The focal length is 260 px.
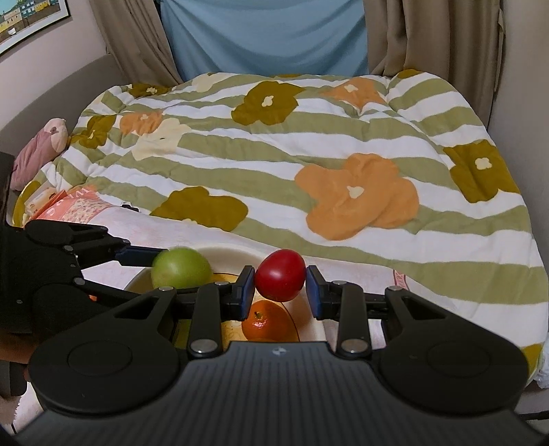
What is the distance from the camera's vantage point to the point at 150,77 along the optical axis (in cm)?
129.3

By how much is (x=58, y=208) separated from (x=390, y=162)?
29.33 inches

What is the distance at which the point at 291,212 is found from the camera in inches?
20.76

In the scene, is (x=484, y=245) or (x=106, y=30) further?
(x=106, y=30)

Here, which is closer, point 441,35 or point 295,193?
point 295,193

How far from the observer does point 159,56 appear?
1.178 meters

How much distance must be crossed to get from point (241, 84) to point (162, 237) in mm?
826

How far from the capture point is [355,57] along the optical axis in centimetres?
106.6

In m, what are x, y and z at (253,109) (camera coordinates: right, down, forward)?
(-0.081, -0.346, 0.807)

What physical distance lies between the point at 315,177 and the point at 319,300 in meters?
0.496

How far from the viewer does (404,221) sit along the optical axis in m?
0.464

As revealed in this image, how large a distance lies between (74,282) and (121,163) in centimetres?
87.9

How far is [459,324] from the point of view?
54 millimetres

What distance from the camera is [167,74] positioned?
127.3cm

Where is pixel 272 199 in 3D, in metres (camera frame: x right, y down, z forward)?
(-0.011, -0.028, 0.553)

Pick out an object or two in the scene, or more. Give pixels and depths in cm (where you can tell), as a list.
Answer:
- yellow plate [229, 331]: 20.2 cm
- striped floral duvet [309, 144]: 64.5 cm
- red tomato [280, 280]: 13.7 cm
- pink soft toy [38, 151]
- mandarin [266, 321]: 17.6 cm

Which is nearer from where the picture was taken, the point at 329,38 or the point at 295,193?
the point at 295,193

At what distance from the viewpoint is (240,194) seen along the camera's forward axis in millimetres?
585
